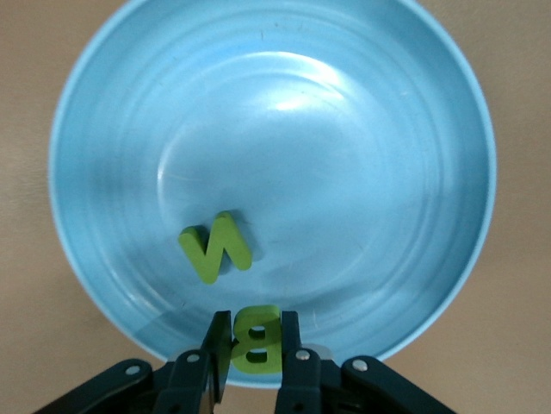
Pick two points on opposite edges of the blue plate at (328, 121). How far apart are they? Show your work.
Physical size ≈ 19.3 cm
Edge pixels: (50, 181), (495, 181)
Size in the image = 495 - 50 = 445 px
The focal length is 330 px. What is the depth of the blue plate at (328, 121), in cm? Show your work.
Distance from the camera = focal length · physical size / size in the image = 330 · 19.3 / 445 = 14.3 cm
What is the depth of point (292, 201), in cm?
17.0
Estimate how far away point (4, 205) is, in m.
0.174
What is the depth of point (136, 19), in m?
0.130
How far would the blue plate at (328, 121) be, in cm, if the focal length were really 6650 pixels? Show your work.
Distance from the camera = focal length · physical size / size in the image = 6650 · 19.3 / 445 = 288.4 cm
